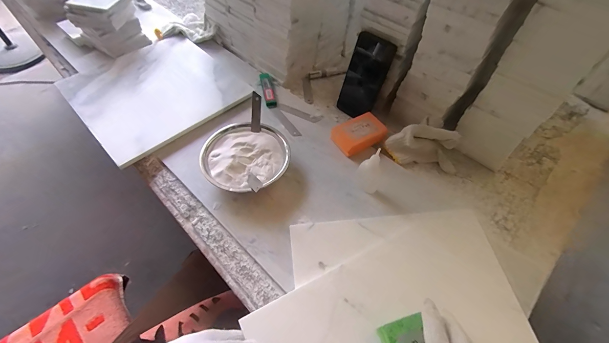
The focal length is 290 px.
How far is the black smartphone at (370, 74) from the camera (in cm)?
58.4
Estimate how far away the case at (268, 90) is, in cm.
65.4
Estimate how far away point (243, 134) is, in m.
0.494
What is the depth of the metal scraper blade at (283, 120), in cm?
61.3
